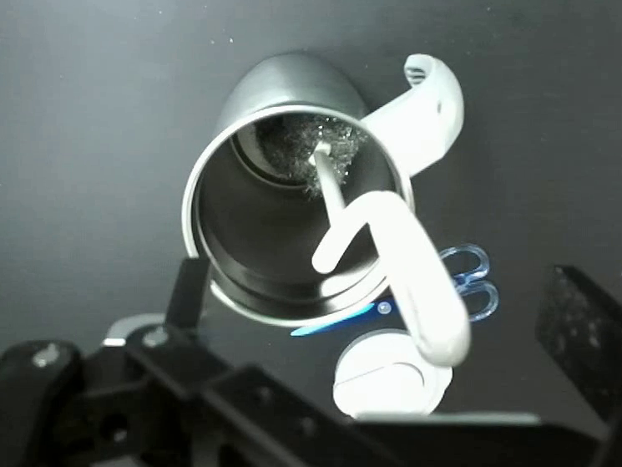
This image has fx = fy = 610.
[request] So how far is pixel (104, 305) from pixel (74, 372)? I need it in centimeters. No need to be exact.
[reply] 40 centimeters
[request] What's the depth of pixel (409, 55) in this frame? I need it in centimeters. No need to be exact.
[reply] 43 centimeters
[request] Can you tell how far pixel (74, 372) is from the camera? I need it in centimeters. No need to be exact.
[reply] 10 centimeters
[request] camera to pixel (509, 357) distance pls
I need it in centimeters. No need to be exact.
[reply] 51 centimeters
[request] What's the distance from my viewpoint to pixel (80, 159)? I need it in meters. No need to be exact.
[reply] 0.44 meters
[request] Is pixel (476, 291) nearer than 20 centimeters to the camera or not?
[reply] no
